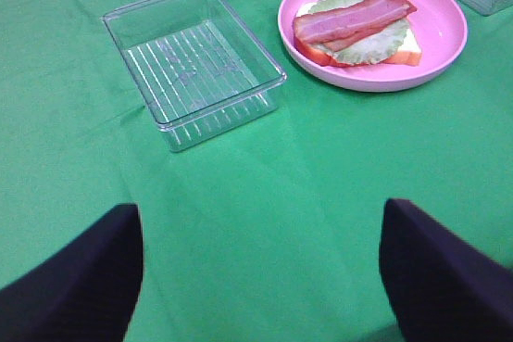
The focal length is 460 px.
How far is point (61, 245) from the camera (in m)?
0.39
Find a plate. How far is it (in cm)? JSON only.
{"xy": [439, 24], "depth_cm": 54.2}
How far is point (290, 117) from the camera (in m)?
0.47
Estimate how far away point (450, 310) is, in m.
0.08
